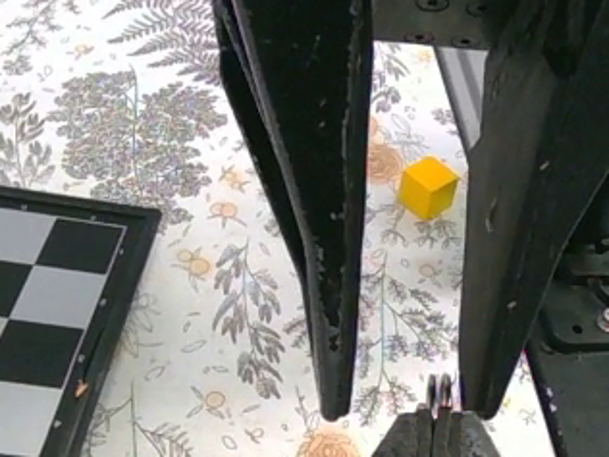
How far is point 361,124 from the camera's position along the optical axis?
127 mm

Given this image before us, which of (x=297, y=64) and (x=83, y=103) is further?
(x=83, y=103)

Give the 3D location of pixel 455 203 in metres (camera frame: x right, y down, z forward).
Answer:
(0.097, -0.016, 0.528)

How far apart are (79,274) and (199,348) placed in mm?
69

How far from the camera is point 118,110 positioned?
0.567 m

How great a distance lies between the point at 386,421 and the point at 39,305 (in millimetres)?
177

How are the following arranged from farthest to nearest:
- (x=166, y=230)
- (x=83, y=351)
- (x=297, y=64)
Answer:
1. (x=166, y=230)
2. (x=83, y=351)
3. (x=297, y=64)

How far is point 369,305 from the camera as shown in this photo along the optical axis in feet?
1.523

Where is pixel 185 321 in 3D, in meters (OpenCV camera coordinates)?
(-0.060, 0.049, 0.449)

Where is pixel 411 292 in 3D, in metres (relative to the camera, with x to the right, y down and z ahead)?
(0.062, 0.036, 0.473)

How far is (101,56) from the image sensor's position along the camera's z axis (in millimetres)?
605

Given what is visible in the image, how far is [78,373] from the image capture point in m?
0.399

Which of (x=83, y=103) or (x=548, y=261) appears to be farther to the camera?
(x=83, y=103)

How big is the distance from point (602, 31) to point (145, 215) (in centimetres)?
38.2

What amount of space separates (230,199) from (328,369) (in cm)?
37.4

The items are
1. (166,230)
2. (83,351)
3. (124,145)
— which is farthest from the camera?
(124,145)

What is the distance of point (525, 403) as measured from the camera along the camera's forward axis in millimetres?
421

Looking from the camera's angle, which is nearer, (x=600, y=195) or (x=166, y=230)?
(x=600, y=195)

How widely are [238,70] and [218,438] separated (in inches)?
10.71

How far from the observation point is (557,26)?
0.121 metres

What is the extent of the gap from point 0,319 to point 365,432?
0.591 feet

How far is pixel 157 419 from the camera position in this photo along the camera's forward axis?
15.97 inches

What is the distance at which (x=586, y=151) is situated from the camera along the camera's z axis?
0.403 feet
